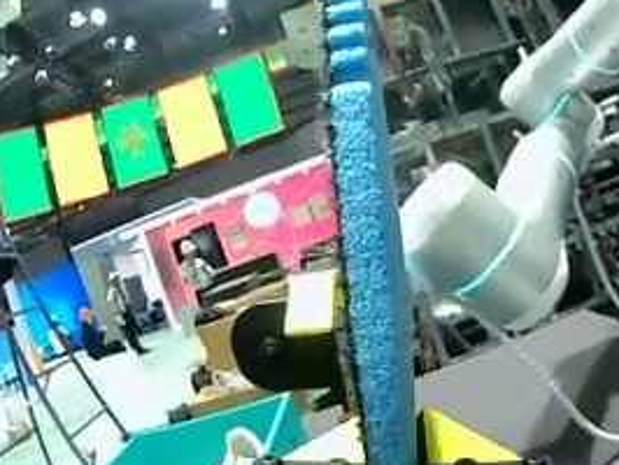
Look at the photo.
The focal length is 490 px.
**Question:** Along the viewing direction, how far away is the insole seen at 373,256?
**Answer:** 6.8 cm

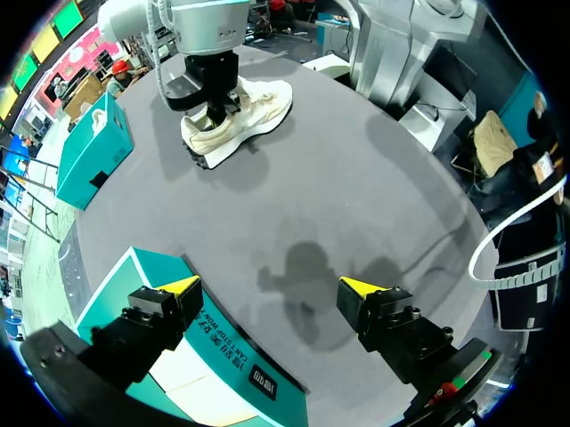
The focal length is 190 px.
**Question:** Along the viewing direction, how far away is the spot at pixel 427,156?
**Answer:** 36.4 cm

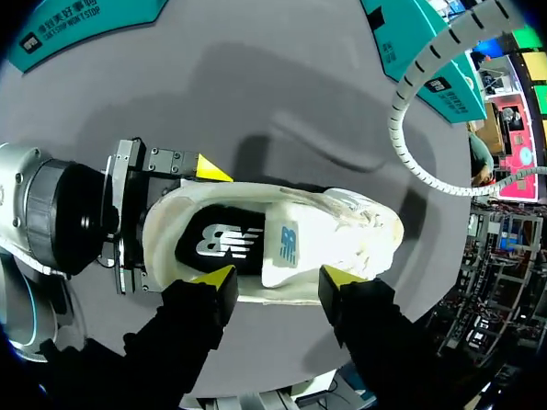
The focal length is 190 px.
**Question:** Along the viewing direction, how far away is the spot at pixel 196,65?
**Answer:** 17.3 cm

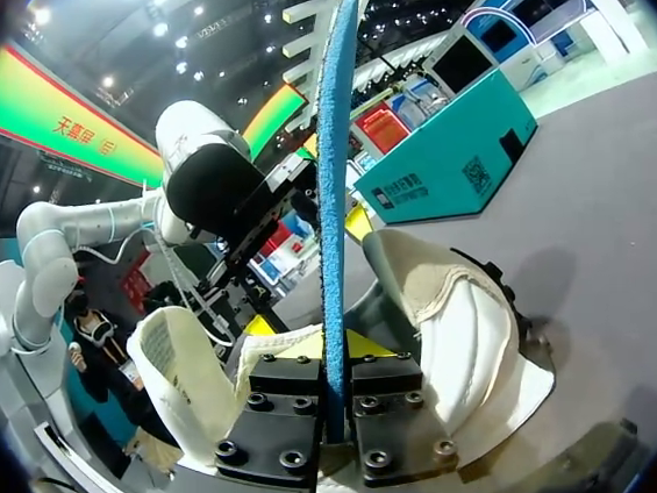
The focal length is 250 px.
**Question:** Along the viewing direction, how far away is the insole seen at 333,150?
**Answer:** 6.8 cm

